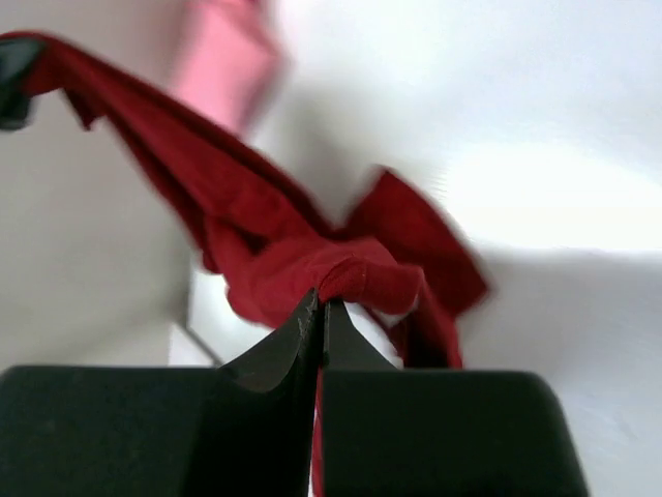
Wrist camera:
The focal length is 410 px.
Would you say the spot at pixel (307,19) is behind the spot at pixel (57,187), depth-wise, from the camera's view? no
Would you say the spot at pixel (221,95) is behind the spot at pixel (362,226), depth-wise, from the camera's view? yes
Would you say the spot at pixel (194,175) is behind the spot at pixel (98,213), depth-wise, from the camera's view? no
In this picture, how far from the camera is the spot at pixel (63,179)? 68.1 centimeters or so.
